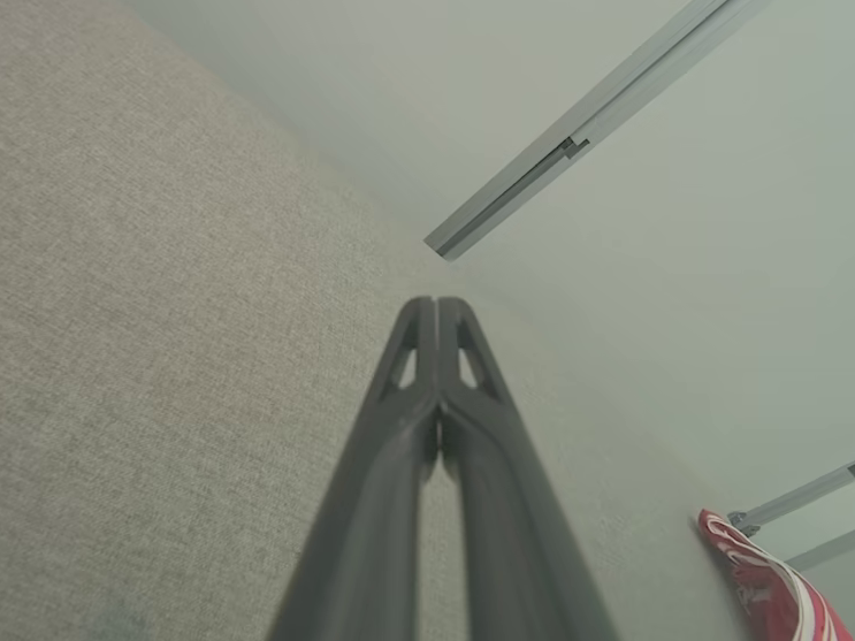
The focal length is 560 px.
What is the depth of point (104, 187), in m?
0.239
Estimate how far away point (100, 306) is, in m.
0.202
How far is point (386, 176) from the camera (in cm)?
76.2
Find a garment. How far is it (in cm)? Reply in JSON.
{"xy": [776, 600], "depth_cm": 46.4}
